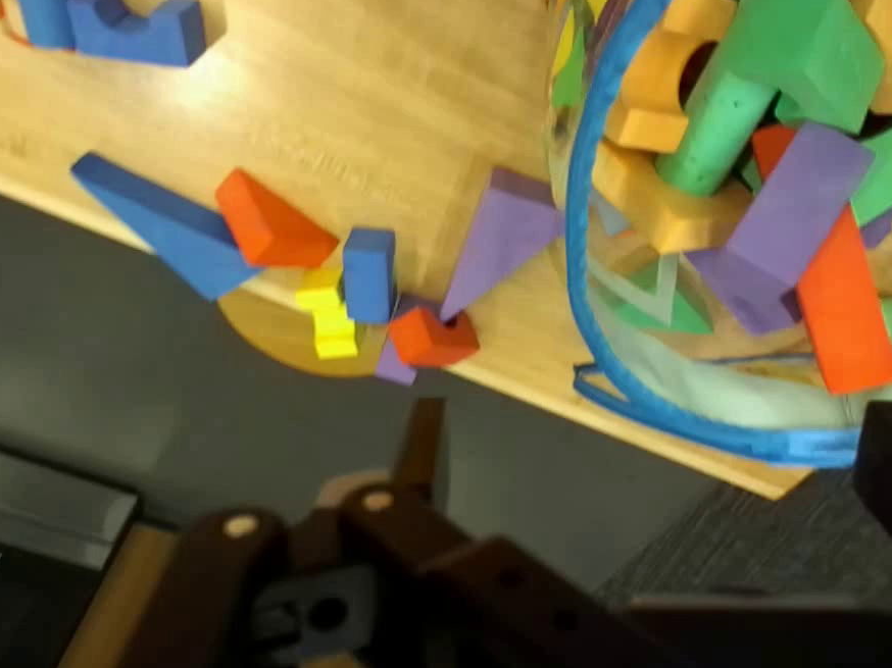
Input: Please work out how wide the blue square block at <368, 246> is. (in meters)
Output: For the blue square block at <368, 246>, the width is 0.041 meters.
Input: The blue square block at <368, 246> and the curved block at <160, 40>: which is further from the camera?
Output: Of the blue square block at <368, 246> and the curved block at <160, 40>, the one sitting further away is the blue square block.
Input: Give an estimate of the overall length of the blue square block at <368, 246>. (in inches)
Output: The physical length of the blue square block at <368, 246> comes to roughly 3.1 inches.
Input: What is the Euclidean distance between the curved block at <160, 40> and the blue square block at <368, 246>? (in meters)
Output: Measured point to point, the curved block at <160, 40> and the blue square block at <368, 246> are 0.200 meters apart.
